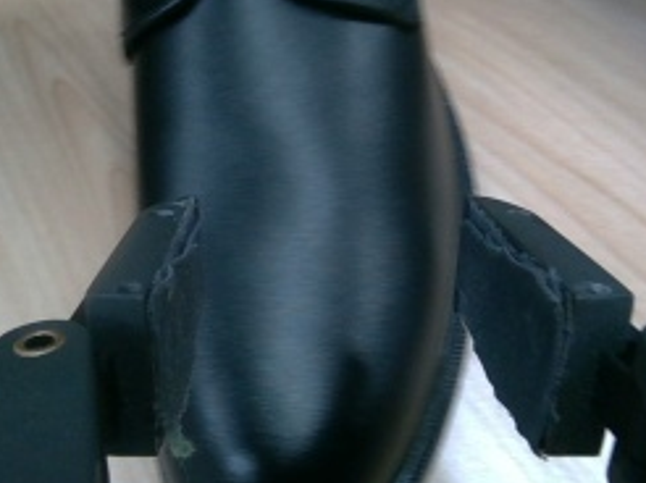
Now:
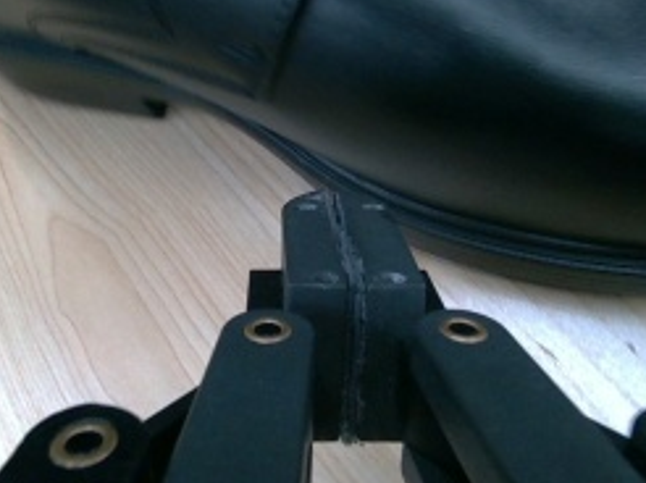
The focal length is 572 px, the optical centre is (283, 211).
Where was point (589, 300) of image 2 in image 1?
hidden
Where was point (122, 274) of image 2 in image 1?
hidden
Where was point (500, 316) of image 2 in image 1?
hidden
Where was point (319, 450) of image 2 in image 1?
hidden
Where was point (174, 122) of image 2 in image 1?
hidden
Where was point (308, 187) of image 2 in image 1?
hidden
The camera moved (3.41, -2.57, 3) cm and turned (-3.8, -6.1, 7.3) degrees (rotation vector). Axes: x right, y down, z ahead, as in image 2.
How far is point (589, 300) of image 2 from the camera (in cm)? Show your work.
Same point in image 1: hidden, so can't triangulate
Estimated depth ≈ 13.1 cm
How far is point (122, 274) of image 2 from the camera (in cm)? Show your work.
Same point in image 1: hidden, so can't triangulate
Estimated depth ≈ 17.2 cm
